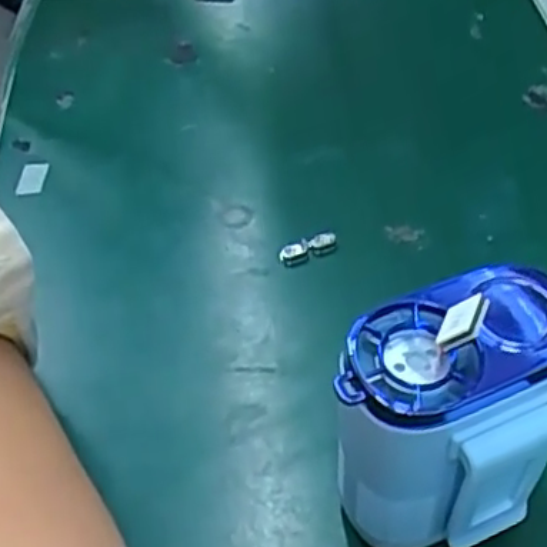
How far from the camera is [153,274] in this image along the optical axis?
353mm

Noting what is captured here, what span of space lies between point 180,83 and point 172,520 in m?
0.248

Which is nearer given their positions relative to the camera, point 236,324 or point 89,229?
point 236,324

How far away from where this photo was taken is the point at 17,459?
216 mm

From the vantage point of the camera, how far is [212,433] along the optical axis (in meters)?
0.297

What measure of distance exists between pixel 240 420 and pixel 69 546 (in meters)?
0.108

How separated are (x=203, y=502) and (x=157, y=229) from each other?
0.133 meters

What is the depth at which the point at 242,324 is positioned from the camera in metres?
0.330

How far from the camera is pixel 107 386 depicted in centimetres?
31.6

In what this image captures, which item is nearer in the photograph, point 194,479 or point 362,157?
point 194,479

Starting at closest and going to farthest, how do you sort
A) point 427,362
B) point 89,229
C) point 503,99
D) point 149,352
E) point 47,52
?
point 427,362
point 149,352
point 89,229
point 503,99
point 47,52

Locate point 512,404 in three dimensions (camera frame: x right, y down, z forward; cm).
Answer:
(6.2, 3.4, 21.3)

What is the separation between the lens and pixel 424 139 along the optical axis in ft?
1.355

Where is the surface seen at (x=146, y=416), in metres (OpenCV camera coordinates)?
(-0.045, 0.052, 0.304)

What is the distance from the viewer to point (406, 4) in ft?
1.632

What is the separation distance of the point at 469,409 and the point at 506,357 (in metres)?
0.017

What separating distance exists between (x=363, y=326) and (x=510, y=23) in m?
0.318

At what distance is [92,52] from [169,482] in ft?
0.929

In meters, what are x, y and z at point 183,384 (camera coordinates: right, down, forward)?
(-0.033, 0.042, 0.311)

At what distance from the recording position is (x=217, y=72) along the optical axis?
46.4 centimetres

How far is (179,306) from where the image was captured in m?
0.339

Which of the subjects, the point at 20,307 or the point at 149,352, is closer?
the point at 20,307

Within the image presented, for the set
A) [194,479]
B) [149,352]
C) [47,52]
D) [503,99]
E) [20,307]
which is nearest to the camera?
[20,307]
